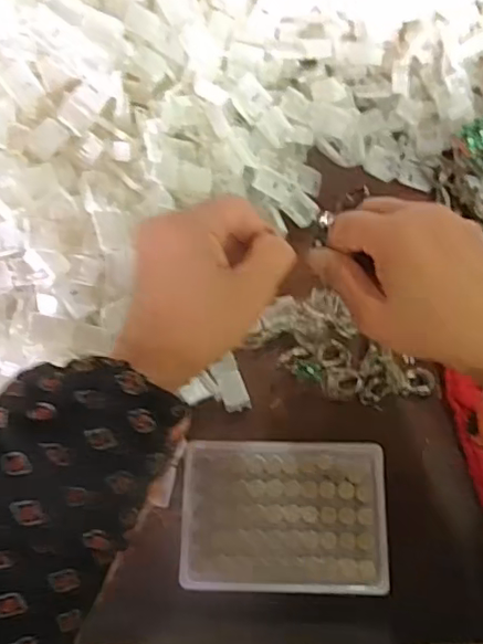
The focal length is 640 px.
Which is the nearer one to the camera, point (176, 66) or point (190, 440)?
point (190, 440)

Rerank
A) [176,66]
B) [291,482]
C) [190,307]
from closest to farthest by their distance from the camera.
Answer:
[190,307], [291,482], [176,66]

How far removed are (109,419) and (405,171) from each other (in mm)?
335

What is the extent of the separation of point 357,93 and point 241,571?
38.6cm

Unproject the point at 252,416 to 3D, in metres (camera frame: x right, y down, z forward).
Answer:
(0.008, 0.067, 0.445)

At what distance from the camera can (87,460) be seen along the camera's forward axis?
0.286 meters

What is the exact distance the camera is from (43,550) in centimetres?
27.1

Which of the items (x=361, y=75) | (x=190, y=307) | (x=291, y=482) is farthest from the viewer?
(x=361, y=75)

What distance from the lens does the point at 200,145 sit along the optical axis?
488 millimetres

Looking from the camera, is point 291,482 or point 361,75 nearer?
point 291,482

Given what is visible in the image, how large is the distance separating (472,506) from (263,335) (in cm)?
18.3

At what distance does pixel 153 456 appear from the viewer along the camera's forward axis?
0.984ft

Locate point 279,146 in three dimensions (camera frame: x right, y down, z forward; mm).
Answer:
(29, -133, 498)

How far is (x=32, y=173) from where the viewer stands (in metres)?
0.415

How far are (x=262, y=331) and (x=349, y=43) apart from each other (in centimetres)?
23.5

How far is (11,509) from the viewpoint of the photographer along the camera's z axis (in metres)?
0.269

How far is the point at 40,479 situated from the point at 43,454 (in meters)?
0.011

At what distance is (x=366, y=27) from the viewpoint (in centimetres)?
50.1

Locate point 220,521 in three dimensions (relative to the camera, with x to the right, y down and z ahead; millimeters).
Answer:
(-14, 129, 401)

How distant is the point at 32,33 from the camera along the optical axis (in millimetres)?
419

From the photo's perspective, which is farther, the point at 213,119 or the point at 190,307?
the point at 213,119

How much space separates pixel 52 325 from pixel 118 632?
217 mm

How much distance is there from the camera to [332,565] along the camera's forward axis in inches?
15.39
